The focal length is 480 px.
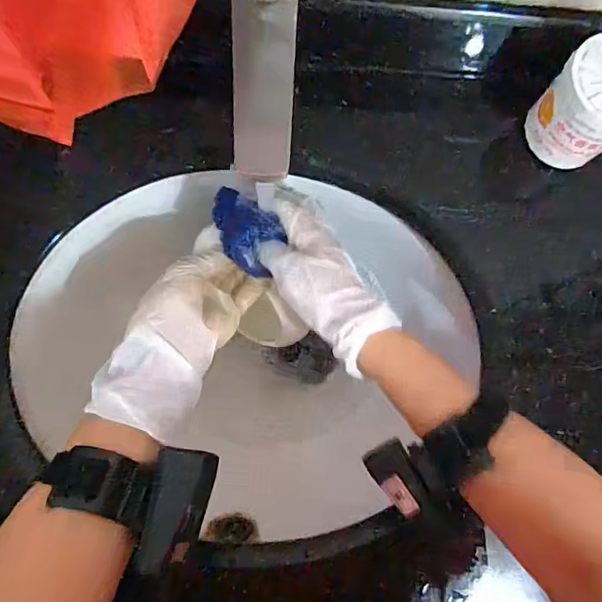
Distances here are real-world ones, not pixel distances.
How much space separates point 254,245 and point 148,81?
16.6cm

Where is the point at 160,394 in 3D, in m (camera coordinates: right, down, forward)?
(-0.092, 0.061, 0.312)

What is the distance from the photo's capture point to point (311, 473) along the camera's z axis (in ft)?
1.597

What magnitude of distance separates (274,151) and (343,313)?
0.370 feet

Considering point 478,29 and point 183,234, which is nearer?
point 478,29

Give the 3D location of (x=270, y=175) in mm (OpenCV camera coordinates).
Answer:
(-18, -76, 296)

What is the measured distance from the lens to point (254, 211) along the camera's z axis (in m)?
0.365

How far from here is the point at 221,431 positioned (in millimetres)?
484

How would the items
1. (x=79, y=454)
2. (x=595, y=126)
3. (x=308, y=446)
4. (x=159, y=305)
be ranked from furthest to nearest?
(x=308, y=446), (x=595, y=126), (x=159, y=305), (x=79, y=454)

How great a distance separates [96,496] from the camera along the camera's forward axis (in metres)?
0.280

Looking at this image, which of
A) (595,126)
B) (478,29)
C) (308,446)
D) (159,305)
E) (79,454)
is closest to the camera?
(79,454)

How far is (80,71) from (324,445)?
394mm

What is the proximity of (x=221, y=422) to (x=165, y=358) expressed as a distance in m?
0.183

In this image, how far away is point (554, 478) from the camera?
10.49 inches

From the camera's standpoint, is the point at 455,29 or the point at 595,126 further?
the point at 455,29

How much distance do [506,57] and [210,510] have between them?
0.497 m

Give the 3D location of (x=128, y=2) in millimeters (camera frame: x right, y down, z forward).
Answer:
(-60, -103, 176)

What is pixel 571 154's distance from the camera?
412 mm

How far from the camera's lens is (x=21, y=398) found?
397 mm

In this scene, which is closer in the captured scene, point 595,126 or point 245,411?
point 595,126

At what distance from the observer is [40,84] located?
0.642 ft

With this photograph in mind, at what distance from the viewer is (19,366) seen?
403 mm

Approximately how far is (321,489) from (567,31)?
469mm
